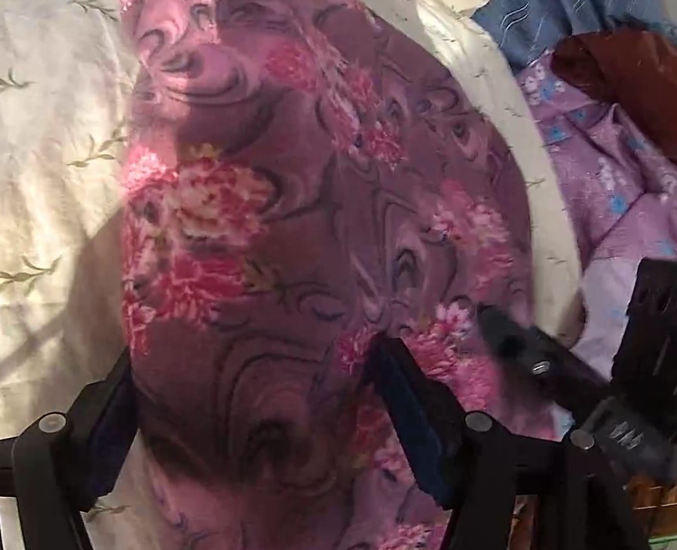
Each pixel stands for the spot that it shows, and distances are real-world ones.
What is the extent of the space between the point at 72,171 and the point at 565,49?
0.665 metres

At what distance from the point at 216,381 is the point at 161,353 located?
15 millimetres

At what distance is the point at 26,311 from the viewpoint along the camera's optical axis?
82mm

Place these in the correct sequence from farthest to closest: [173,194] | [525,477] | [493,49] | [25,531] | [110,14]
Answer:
[493,49]
[110,14]
[173,194]
[525,477]
[25,531]

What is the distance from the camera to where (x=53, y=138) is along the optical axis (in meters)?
0.092

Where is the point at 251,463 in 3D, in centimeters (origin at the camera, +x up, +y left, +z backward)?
(-5.0, 2.1, -9.0)

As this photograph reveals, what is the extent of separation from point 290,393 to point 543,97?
57.7 cm

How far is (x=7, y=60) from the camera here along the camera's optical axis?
8.1 cm

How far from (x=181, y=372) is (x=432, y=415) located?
6.0 centimetres

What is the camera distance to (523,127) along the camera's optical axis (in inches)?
13.70

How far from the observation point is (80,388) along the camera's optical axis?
0.089 metres

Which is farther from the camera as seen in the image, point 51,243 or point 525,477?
point 51,243

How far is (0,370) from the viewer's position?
0.073m

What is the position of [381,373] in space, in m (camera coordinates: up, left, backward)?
(-0.028, -0.013, -0.109)

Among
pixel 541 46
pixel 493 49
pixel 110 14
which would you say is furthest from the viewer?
pixel 541 46

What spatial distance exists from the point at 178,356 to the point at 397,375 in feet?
0.187

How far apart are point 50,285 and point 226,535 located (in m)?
0.087

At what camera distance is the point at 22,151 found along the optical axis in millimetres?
85

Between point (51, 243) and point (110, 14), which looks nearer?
point (51, 243)

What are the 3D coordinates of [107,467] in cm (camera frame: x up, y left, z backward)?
(-4.4, 4.8, -6.6)

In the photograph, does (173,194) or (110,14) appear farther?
(110,14)

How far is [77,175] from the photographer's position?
97 mm

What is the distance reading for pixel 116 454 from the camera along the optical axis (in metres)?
0.071
